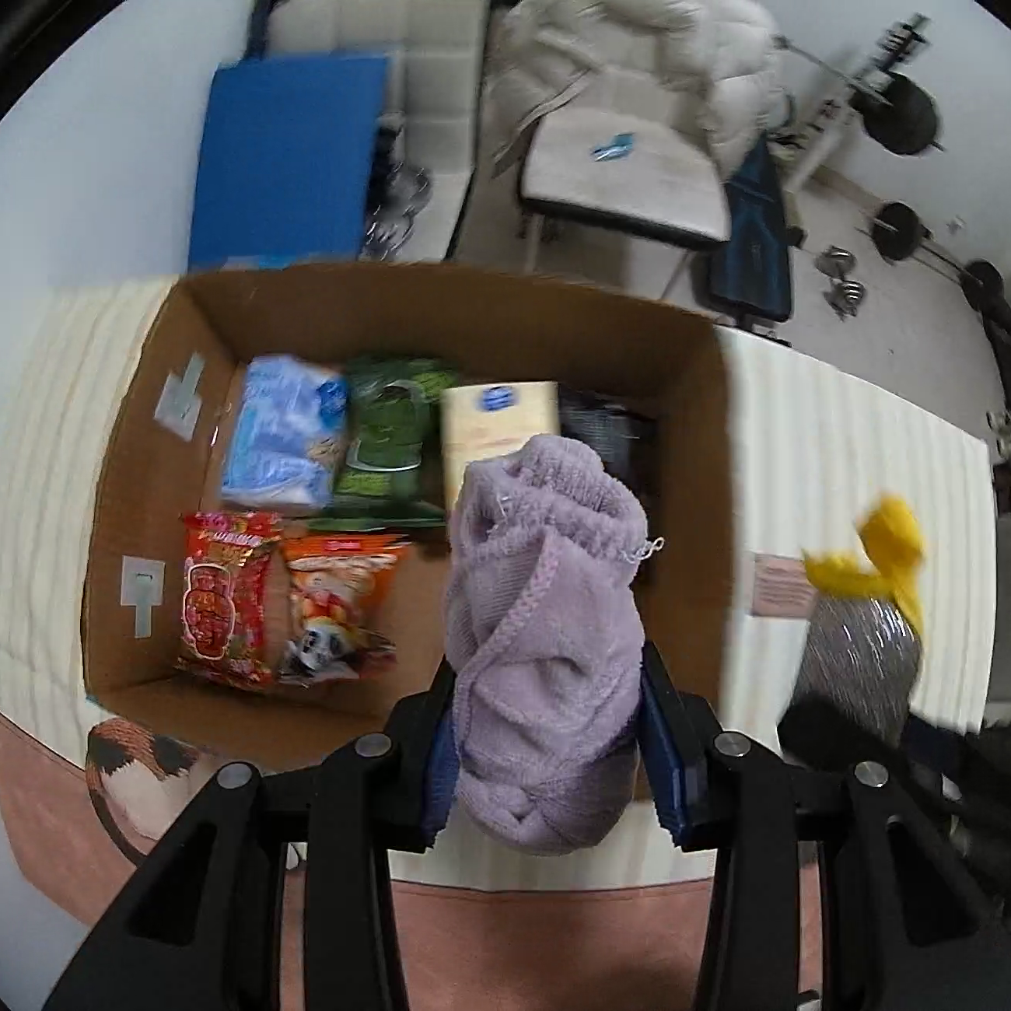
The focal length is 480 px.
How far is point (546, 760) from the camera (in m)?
0.090
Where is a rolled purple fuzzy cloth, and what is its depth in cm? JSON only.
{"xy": [545, 622], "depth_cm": 9.1}
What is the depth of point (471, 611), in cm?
9.4
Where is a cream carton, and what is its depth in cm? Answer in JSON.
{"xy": [495, 435], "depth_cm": 27.5}
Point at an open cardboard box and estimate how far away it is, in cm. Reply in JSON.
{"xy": [155, 435], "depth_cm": 20.1}
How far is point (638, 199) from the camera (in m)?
0.759
